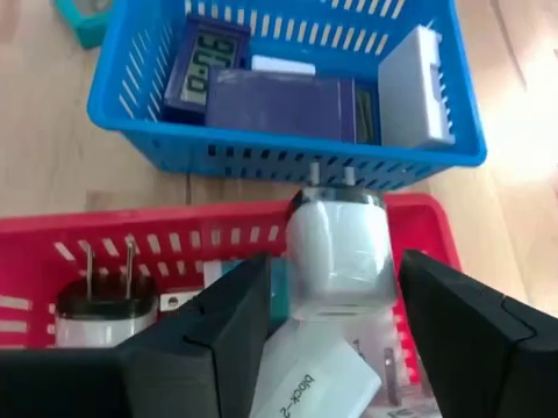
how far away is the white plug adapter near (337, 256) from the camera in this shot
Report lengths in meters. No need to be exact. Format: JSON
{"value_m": 0.10}
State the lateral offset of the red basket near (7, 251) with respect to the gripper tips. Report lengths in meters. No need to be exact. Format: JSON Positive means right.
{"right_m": -0.11}
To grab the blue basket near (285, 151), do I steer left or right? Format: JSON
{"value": "left"}
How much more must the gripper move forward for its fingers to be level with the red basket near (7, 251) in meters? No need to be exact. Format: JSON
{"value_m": 0.01}
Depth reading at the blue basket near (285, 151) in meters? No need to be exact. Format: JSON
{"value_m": 0.15}
